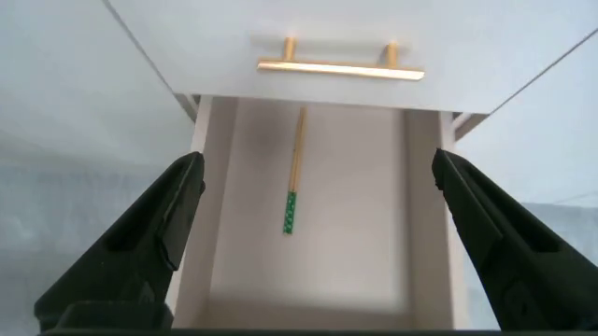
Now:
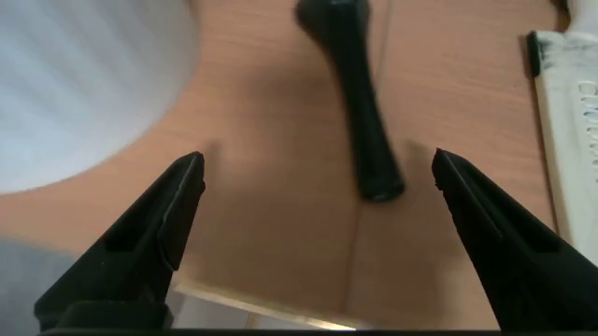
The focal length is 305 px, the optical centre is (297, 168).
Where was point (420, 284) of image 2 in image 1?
out of view
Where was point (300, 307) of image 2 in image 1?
out of view
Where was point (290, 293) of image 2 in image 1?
out of view
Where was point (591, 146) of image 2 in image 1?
out of view
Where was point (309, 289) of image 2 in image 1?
out of view
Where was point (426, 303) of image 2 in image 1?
out of view
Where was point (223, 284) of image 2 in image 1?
out of view
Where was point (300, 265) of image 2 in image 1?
out of view
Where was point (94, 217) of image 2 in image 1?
out of view
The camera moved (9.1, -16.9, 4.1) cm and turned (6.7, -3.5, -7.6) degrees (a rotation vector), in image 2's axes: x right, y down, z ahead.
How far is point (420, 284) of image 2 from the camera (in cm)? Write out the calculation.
In image 1: out of view, so can't triangulate
Depth by eye ≈ 13.5 cm
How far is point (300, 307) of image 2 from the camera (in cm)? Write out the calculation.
In image 1: out of view, so can't triangulate
Depth by eye ≈ 13.2 cm
